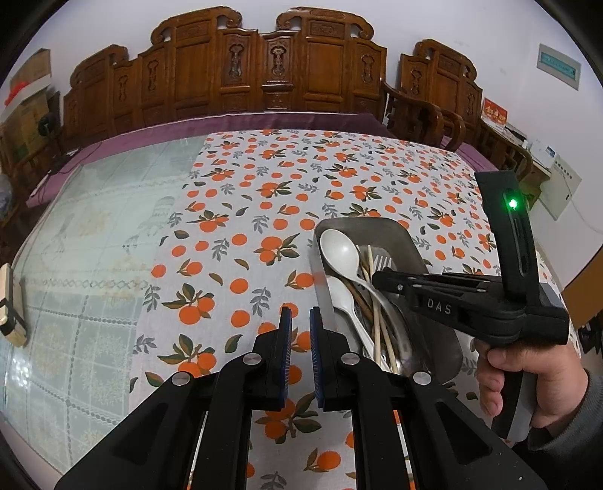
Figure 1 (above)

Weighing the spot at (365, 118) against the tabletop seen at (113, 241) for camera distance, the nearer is the tabletop seen at (113, 241).
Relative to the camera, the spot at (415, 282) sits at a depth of 167 millimetres.
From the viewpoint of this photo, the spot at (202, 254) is 293 millimetres away.
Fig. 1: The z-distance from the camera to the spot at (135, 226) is 322 millimetres.
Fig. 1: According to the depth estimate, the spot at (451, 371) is 172 millimetres from the camera.
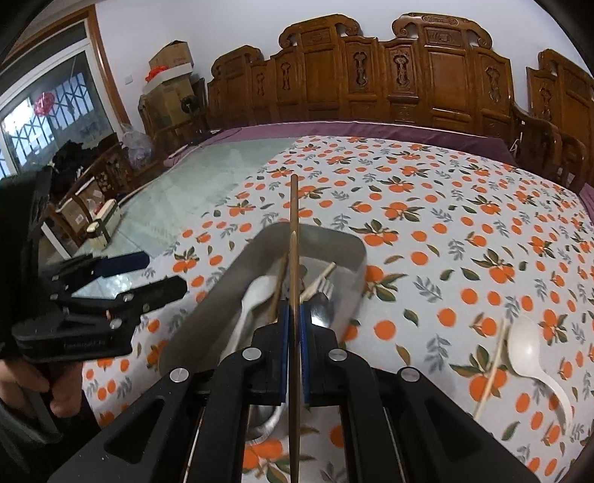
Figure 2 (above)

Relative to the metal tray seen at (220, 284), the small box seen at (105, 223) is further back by 265 millimetres.
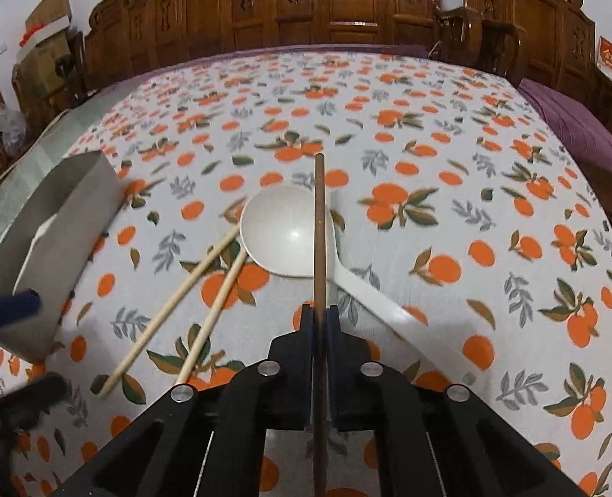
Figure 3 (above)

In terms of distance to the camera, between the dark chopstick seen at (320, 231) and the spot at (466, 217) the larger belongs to the spot at (466, 217).
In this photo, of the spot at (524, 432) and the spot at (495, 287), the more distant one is the spot at (495, 287).
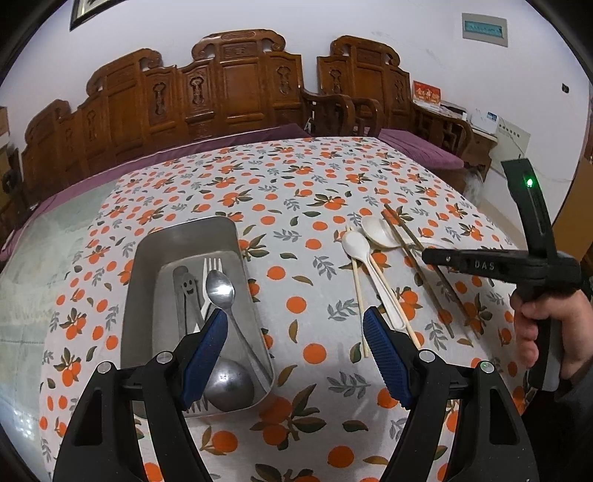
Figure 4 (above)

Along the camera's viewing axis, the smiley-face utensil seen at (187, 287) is 241 millimetres out.
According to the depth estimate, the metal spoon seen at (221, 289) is 225 millimetres from the camera.
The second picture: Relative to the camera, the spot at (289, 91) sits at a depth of 1239 millimetres.
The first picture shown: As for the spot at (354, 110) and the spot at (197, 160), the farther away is the spot at (354, 110).
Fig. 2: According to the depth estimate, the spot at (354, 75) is 989 millimetres from the camera.
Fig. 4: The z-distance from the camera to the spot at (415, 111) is 1204 millimetres.
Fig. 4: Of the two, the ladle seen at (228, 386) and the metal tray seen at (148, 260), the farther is the metal tray.
